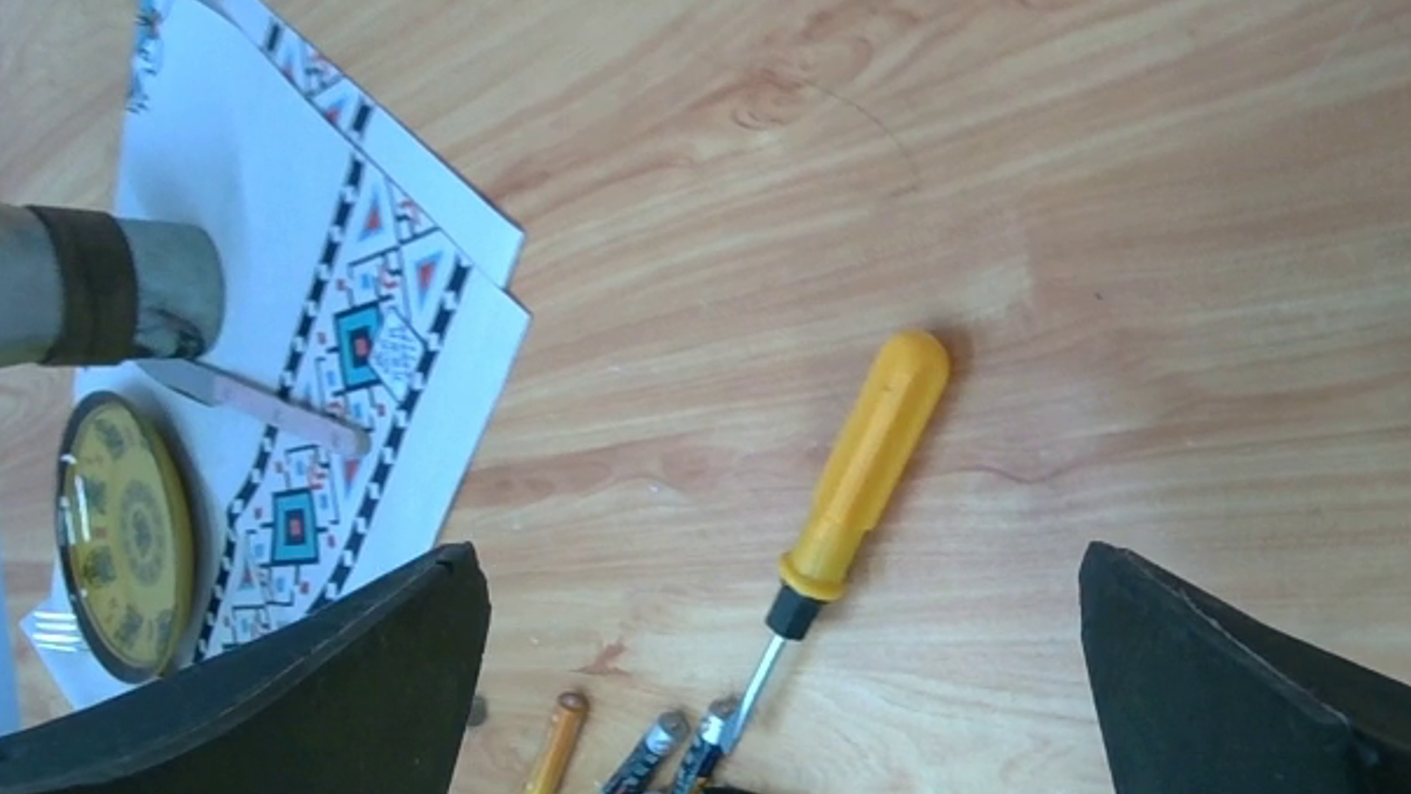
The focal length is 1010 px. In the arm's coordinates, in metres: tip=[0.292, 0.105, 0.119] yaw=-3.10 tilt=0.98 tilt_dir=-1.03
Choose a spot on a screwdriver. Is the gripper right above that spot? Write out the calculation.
Screwdriver: at (911, 364)
Where the gripper would land: (1038, 496)
Offset right in the picture ≈ -0.025 m
Offset up in the picture ≈ 0.032 m
Picture right, in the arm's axes = (cos(yaw), sin(yaw)) = (cos(-3.10), sin(-3.10)) = (-0.999, -0.042)
Picture up, in the arm's axes = (-sin(yaw), cos(yaw)) = (0.042, -0.999)
Move = offset right × picture right + offset up × picture up = -0.025 × (-0.999, -0.042) + 0.032 × (0.042, -0.999) = (0.026, -0.031) m
New position = tip + move = (0.292, 0.105) + (0.026, -0.031) = (0.318, 0.074) m
Distance to move = √(0.026² + (-0.031)²) = 0.040 m
Lined up (within 0.02 m)? 0.040 ≥ 0.02, so no
